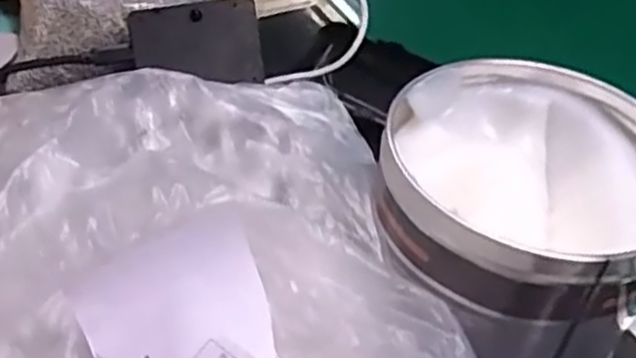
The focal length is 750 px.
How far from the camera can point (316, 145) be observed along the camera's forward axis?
0.37 m

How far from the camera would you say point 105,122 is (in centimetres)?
35.4

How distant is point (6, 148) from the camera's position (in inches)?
13.20

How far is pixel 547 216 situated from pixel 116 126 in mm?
215

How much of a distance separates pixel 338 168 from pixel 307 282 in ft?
0.25

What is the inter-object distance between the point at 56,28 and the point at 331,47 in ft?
0.60

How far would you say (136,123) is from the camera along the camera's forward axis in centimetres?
36.5

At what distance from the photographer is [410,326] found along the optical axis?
292 millimetres

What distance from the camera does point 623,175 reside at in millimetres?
365

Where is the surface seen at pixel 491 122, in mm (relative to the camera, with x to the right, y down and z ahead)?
(86, -29, 394)

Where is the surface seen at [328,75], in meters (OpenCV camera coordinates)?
(0.005, -0.069, 0.503)

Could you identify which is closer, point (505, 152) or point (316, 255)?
point (316, 255)

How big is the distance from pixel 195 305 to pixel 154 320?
18 millimetres

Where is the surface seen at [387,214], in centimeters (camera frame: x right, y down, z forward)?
(3.0, 1.6, 34.5)

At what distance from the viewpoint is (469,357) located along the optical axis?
29.0 cm

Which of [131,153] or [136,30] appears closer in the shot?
[131,153]

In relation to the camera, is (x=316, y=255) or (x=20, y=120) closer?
(x=316, y=255)

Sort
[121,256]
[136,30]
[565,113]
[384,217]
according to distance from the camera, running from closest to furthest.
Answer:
[121,256] → [384,217] → [565,113] → [136,30]

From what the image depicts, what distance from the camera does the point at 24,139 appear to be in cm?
33.2

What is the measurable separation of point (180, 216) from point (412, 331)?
97mm

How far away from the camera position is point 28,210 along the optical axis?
1.004 feet

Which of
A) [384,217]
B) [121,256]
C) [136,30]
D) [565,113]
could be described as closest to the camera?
[121,256]

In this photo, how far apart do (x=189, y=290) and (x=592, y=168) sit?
0.663 ft
